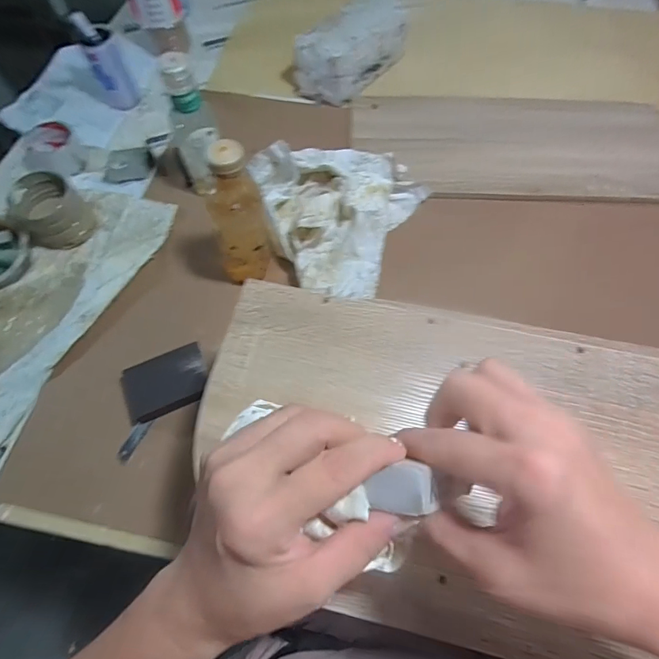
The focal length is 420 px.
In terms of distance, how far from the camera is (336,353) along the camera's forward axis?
0.360 m

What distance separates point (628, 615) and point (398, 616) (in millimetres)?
156

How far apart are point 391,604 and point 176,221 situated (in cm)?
58.9

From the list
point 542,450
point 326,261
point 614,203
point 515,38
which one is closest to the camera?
point 542,450

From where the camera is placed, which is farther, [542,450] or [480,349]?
[480,349]

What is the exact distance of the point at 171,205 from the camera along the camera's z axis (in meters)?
0.678

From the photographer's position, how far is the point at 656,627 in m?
0.163

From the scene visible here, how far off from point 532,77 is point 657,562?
0.852 m

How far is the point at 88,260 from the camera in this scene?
638 millimetres

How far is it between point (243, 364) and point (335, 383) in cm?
7.9

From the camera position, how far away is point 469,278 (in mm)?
782

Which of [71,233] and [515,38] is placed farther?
[515,38]

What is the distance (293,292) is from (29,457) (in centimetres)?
41.3

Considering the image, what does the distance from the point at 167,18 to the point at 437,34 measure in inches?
20.53

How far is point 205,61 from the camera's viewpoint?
883 millimetres

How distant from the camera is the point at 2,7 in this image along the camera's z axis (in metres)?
1.331

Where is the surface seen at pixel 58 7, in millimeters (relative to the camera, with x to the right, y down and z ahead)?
(-817, -973, 1265)

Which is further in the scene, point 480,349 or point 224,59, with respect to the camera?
point 224,59

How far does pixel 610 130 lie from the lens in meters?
0.742

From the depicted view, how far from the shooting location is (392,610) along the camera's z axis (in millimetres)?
280

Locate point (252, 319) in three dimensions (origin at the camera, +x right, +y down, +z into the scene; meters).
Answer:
(-0.069, -0.009, 0.375)

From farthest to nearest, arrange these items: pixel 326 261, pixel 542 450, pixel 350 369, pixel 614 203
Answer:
pixel 614 203, pixel 326 261, pixel 350 369, pixel 542 450

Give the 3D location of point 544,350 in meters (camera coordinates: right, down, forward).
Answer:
(0.181, 0.018, 0.355)
